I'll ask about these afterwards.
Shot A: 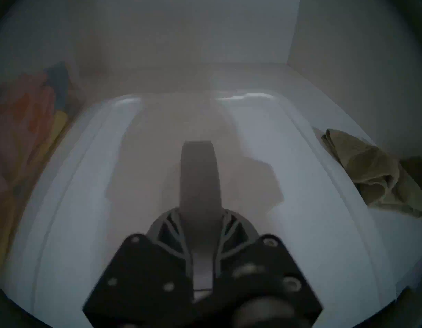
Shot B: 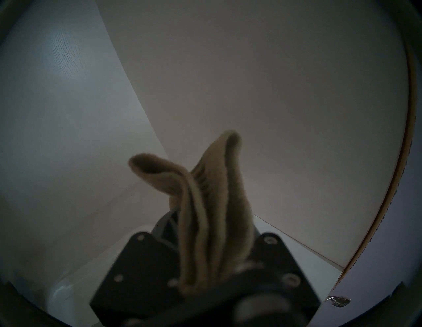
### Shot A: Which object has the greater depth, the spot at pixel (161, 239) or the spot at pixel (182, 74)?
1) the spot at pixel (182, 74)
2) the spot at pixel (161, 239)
1

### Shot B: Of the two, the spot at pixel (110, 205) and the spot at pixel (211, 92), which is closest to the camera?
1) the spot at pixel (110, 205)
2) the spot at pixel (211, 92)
2

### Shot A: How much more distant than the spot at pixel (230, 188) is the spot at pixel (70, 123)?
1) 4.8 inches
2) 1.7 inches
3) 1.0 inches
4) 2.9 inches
4

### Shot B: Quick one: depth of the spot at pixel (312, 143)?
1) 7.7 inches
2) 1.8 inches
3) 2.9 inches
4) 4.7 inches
4

